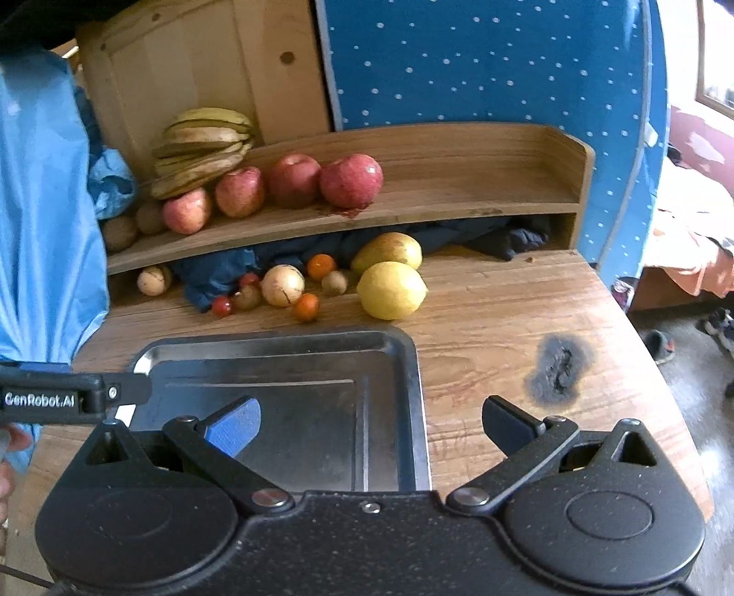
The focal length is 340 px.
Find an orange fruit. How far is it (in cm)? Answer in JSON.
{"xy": [319, 266], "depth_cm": 38.0}
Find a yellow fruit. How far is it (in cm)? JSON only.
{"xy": [391, 290], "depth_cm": 31.4}
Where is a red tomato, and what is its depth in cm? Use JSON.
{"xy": [220, 305], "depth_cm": 36.4}
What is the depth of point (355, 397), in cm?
28.2
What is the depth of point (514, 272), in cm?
37.2
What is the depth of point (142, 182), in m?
0.41
